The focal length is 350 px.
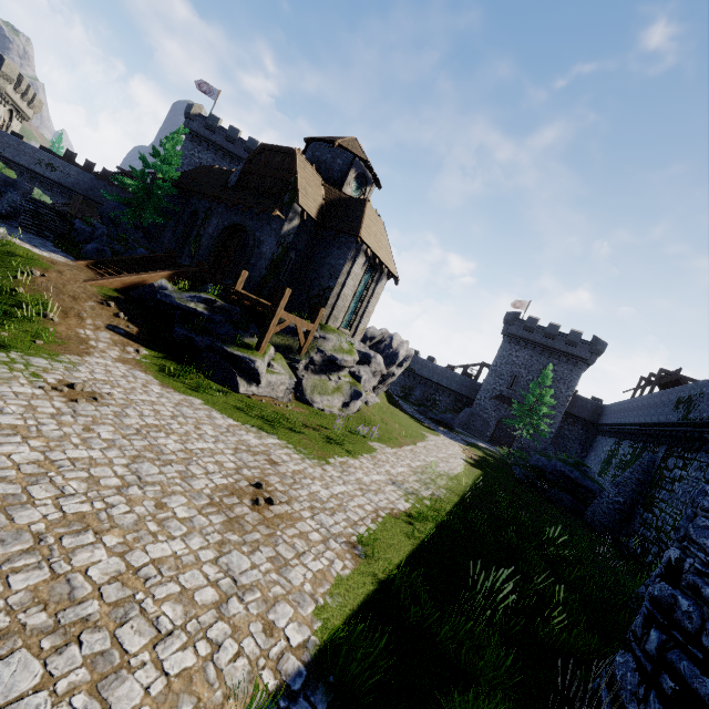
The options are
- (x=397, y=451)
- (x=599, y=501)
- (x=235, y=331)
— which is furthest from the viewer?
(x=599, y=501)

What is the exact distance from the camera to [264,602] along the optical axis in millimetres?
5184

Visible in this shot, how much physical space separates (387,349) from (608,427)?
26044mm

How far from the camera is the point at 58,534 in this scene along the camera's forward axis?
4.71 meters

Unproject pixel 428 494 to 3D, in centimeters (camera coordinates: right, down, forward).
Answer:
(281, 534, 1350)

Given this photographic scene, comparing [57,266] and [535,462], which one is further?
[535,462]

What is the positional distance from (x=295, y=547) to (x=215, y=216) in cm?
2206

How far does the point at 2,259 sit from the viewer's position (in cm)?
1348

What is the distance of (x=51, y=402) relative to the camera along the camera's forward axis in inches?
308

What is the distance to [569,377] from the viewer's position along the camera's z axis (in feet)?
142

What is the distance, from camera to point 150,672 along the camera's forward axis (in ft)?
12.3

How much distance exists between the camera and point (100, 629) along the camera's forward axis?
3.91m

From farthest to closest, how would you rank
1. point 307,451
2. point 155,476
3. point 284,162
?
point 284,162 > point 307,451 > point 155,476

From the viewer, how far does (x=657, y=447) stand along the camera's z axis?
2250 centimetres

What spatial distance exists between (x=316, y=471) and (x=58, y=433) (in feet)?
20.5

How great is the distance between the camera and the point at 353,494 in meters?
10.2

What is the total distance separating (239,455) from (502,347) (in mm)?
44417

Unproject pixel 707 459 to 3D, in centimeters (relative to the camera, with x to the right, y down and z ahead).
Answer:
(1602, 475, 1609)

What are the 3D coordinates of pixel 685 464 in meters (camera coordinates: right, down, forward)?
(16.69, 5.56, 17.89)

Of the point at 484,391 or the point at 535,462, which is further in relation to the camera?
the point at 484,391

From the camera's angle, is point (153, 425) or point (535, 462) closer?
point (153, 425)

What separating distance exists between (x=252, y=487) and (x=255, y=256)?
15.9 meters

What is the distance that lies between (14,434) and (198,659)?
5160 millimetres
